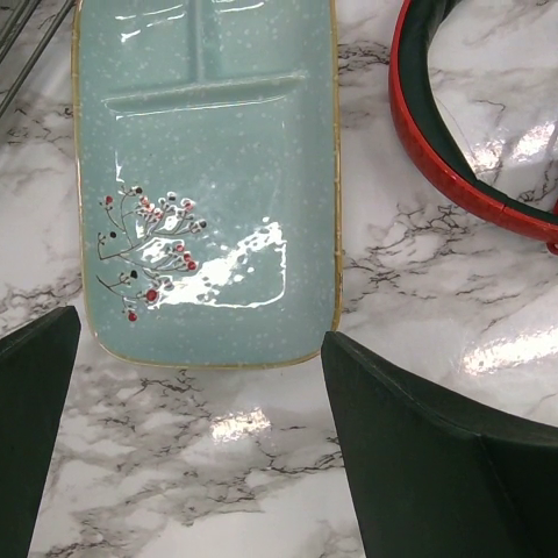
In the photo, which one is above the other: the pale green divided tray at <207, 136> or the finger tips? the pale green divided tray at <207, 136>
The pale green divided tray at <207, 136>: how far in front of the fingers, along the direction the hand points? 5.5 in
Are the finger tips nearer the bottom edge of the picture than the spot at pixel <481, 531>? no
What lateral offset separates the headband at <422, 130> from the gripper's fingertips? right 3.9 in
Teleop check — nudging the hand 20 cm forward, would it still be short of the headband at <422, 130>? no
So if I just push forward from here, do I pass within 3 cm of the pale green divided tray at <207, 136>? yes
